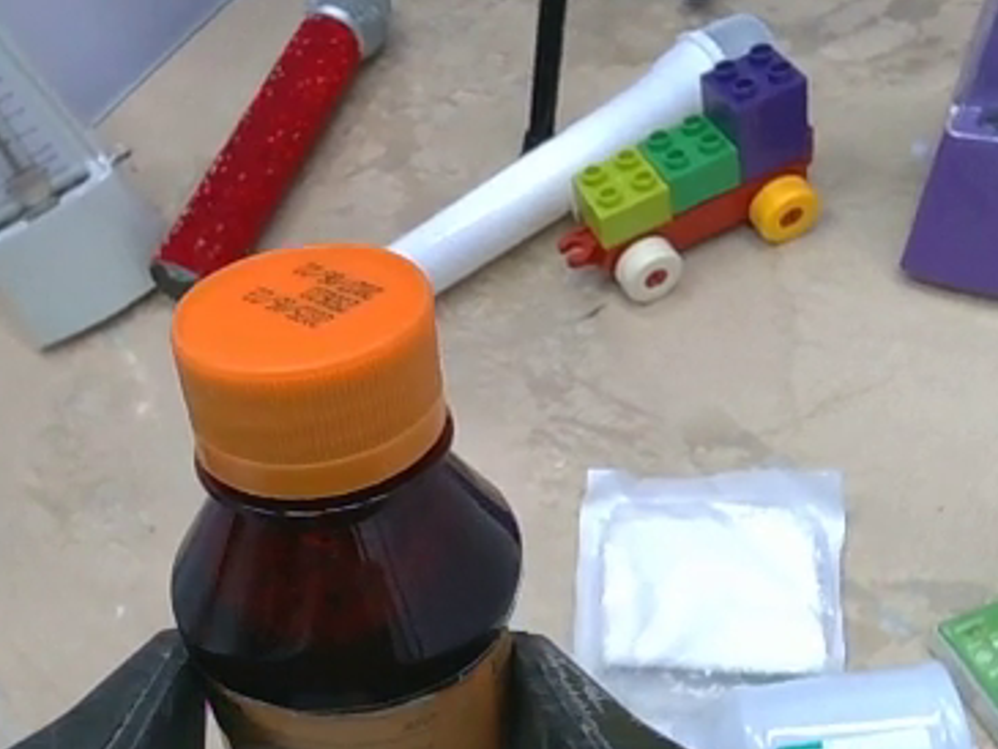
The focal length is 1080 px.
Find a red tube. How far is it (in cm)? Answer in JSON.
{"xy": [272, 124], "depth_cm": 56.8}
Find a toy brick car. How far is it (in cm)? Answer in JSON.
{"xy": [690, 179], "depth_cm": 44.8}
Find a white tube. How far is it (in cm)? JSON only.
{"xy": [526, 184], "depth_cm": 49.1}
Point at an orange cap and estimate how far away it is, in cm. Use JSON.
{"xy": [313, 389], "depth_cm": 10.7}
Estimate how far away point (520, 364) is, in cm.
48.3
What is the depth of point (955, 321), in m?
0.429
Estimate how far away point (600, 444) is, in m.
0.449
